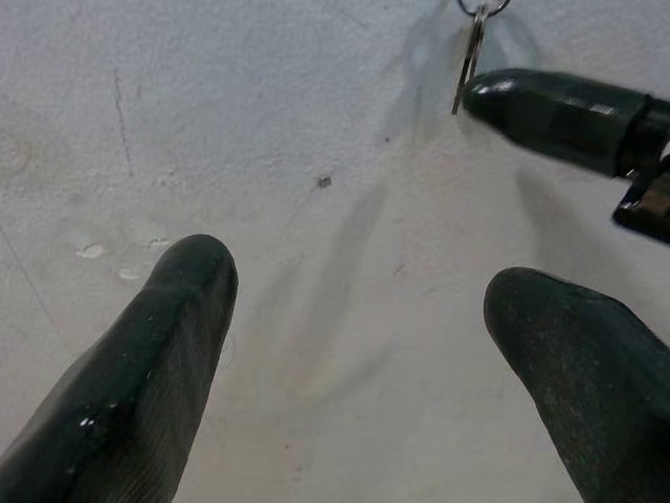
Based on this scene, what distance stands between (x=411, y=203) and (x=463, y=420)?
0.684ft

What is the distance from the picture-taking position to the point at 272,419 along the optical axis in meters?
0.341

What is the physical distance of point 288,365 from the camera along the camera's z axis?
1.028 ft

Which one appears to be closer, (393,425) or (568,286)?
(568,286)

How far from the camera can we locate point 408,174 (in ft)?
0.797

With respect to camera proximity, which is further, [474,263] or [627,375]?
[474,263]

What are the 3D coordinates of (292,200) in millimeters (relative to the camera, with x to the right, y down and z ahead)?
(-26, -29, 247)

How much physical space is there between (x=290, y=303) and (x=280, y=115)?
12.3cm

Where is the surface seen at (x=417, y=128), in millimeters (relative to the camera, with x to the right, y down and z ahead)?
(42, -65, 229)

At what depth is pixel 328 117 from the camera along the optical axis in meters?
0.223

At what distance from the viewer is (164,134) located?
0.222 metres

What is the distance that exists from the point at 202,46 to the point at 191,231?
10.1 centimetres

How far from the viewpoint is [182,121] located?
219 mm

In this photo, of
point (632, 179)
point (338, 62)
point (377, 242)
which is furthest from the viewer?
point (377, 242)

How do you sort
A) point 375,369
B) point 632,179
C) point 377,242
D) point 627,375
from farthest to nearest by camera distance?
point 375,369
point 377,242
point 632,179
point 627,375

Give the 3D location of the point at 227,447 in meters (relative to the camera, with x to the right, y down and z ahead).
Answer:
(-0.092, 0.164, 0.354)

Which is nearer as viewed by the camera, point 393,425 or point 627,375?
point 627,375

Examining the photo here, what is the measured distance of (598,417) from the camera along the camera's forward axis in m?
0.067

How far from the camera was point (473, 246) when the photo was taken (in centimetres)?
27.0

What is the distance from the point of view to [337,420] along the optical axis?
1.138 ft

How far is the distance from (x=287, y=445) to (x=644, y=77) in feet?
1.155

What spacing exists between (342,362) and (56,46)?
252 mm
